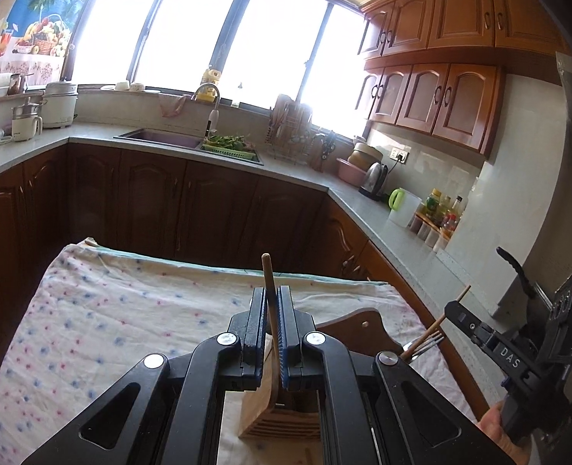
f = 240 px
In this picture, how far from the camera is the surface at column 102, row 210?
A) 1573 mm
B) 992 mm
B)
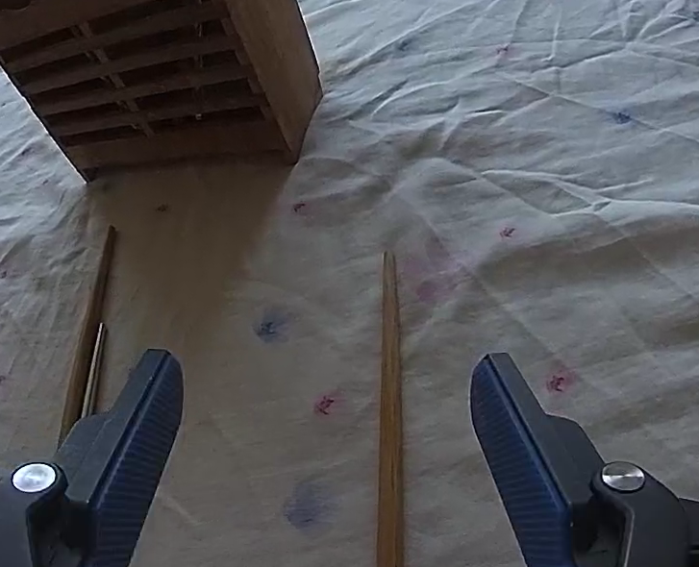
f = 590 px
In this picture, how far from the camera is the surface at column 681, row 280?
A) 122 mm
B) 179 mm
B)
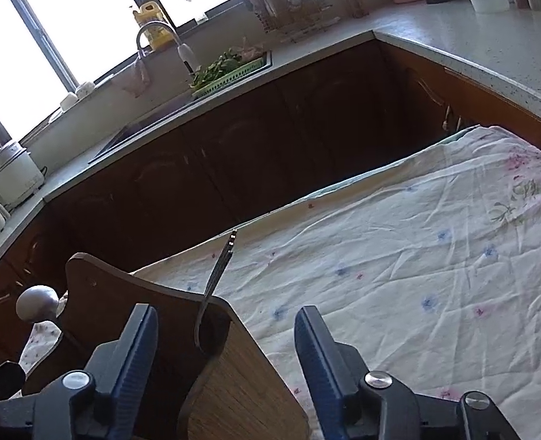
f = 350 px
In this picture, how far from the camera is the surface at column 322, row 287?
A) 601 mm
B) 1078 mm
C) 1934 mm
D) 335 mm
D)
